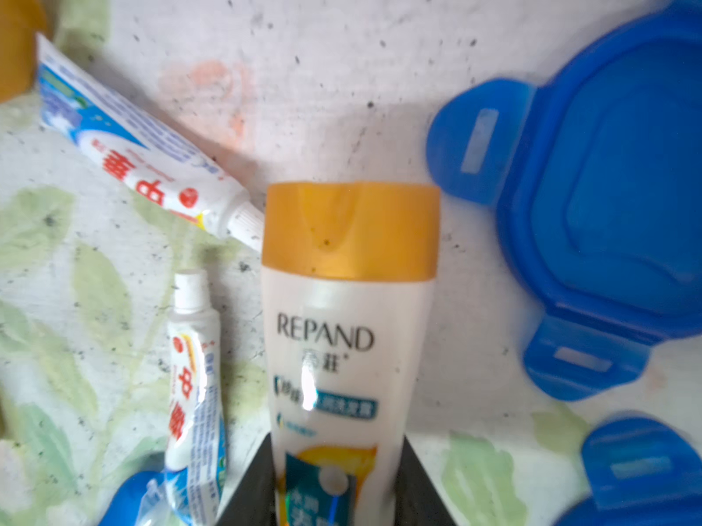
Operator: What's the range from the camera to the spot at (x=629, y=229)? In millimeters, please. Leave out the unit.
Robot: 96
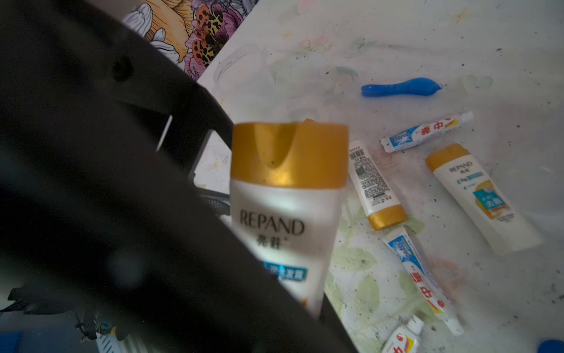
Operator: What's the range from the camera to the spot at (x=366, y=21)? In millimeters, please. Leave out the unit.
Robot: 391
